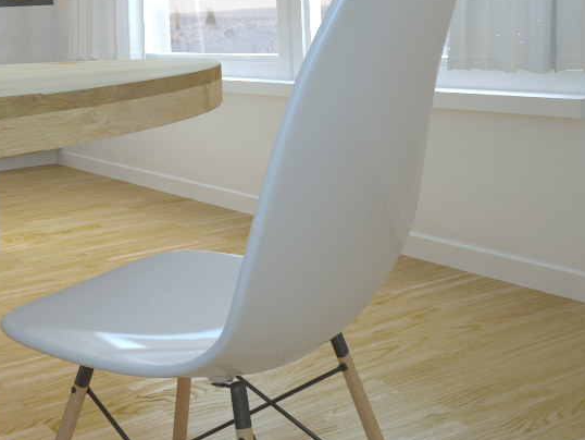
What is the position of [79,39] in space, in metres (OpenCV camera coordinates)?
(-1.06, -0.89, 4.68)

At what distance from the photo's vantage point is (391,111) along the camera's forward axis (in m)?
0.94

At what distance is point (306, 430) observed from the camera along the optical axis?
1267mm

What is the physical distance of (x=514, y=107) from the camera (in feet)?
8.83

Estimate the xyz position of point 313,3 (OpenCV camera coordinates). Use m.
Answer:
(0.08, -0.80, 3.53)

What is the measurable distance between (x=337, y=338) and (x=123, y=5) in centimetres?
346

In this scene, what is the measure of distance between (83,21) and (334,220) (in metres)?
4.02

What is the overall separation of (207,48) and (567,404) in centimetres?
257

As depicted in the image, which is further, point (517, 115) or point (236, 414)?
point (517, 115)

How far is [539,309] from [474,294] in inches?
8.0

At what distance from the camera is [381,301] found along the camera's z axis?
8.97ft

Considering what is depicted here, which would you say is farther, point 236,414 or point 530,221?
point 530,221

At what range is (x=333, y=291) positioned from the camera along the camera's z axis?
3.21 feet

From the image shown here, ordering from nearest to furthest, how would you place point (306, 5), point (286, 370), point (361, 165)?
point (361, 165) → point (286, 370) → point (306, 5)

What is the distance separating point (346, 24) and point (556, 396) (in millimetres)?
1427

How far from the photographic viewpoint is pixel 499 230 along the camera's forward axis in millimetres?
2880

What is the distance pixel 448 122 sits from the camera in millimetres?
2964

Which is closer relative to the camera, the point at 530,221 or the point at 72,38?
the point at 530,221

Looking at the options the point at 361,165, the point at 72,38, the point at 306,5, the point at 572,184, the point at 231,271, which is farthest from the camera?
the point at 72,38

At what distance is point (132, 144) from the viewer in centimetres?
468

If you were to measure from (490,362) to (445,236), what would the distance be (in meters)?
0.84

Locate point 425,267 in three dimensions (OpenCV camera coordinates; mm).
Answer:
(407, 141, 3060)

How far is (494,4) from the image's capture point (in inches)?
101
